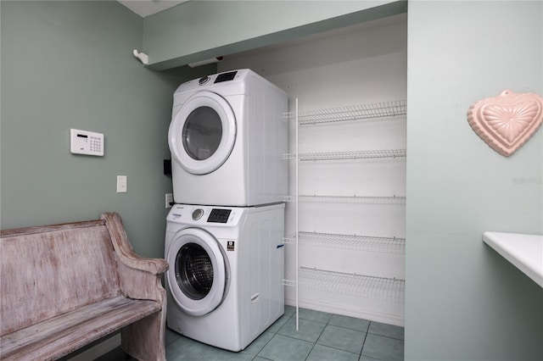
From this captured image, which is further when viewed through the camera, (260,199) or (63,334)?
(260,199)

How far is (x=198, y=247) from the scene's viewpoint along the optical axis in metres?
2.04

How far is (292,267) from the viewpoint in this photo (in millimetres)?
2672

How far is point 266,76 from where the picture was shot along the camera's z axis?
2840 mm

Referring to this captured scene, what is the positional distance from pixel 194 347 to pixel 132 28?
2385mm

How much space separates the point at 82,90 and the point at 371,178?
2.19 metres

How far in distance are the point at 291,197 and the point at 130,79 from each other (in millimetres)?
1567

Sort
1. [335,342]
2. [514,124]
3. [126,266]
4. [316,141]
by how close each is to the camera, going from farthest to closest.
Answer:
1. [316,141]
2. [335,342]
3. [126,266]
4. [514,124]

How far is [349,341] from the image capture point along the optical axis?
2.06 metres

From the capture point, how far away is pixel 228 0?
1882 mm

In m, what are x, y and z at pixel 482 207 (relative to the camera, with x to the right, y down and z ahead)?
(0.98, 0.12, 1.31)

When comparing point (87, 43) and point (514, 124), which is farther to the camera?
point (87, 43)

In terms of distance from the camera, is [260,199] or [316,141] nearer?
[260,199]

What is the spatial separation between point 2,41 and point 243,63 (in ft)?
6.33

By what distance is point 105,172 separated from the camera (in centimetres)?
194

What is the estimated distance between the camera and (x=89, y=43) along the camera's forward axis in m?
1.83

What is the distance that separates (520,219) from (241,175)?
4.86 feet

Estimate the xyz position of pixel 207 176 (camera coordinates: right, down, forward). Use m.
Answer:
(-0.46, -0.03, 2.02)

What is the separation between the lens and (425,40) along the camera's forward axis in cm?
140

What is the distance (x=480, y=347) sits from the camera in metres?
1.31

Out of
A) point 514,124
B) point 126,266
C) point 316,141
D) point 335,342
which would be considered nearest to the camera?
point 514,124

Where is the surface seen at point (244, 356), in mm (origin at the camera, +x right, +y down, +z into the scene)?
(-176, 1161, 1856)

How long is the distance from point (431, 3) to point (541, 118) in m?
0.73
